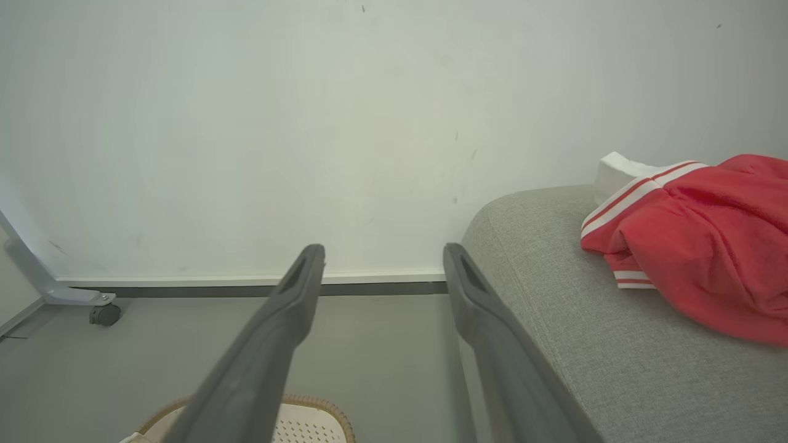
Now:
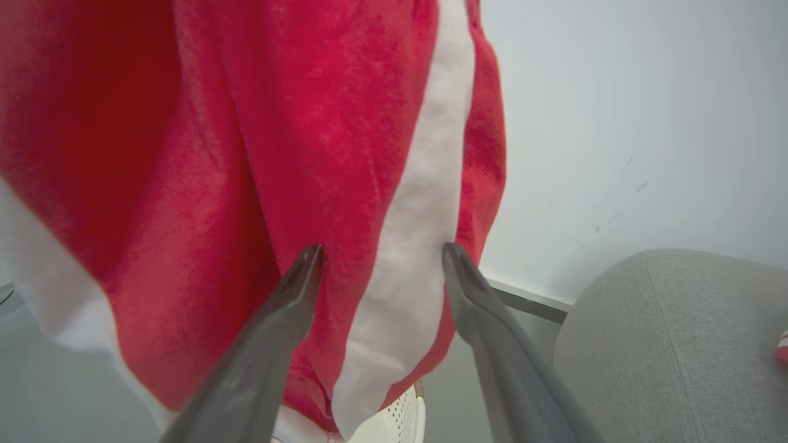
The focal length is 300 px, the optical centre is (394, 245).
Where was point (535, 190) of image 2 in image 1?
[394, 181]
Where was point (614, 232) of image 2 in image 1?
[468, 199]
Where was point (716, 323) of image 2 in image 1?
[540, 239]
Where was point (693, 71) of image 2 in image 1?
[474, 50]
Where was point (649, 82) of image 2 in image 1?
[445, 67]
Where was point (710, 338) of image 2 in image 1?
[537, 252]
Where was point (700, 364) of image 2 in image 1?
[534, 275]
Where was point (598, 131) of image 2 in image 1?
[422, 117]
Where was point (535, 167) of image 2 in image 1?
[386, 161]
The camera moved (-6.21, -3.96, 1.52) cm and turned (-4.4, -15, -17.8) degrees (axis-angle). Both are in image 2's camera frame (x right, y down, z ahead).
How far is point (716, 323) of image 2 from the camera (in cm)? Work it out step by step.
Match in image 1: (540, 239)
Lens distortion: too large to triangulate
Estimated depth ≈ 25.9 cm
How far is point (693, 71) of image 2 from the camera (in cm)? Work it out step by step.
Match in image 1: (474, 50)
Lens distortion: too large to triangulate
Estimated depth ≈ 36.3 cm
